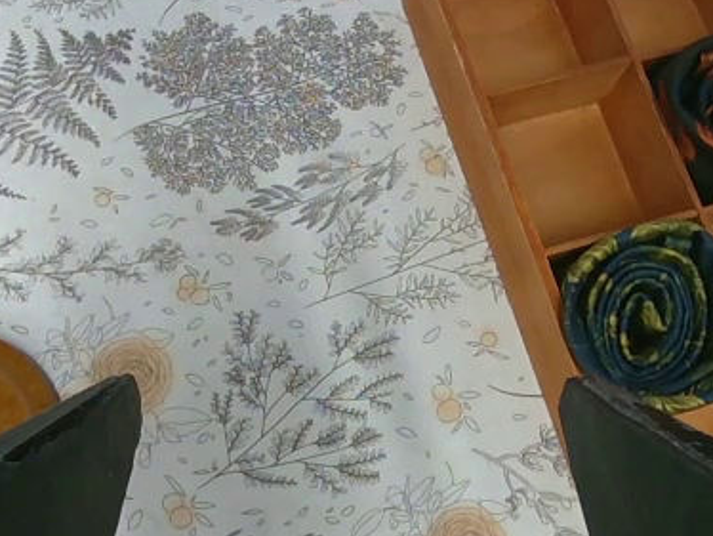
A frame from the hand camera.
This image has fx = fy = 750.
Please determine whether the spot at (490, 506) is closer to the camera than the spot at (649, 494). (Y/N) N
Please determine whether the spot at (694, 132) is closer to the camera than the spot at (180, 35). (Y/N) Y
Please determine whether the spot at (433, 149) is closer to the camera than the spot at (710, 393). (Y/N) N
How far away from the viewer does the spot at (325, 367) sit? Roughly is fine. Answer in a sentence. Seen from the camera, the spot at (325, 367) lies at a depth of 371 millimeters.
